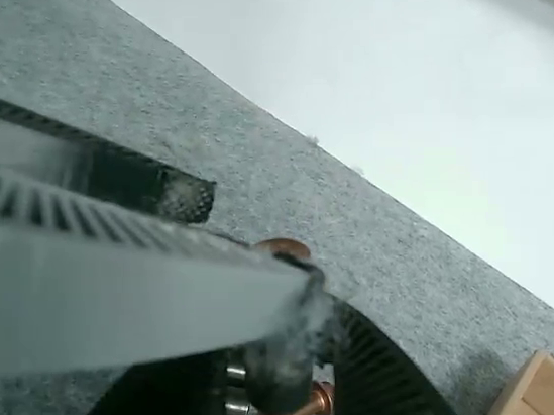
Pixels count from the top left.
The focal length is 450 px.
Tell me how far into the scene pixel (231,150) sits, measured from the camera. 42.9 cm.
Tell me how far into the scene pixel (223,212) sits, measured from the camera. 34.9 cm.
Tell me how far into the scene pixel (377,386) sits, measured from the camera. 8.8 cm.
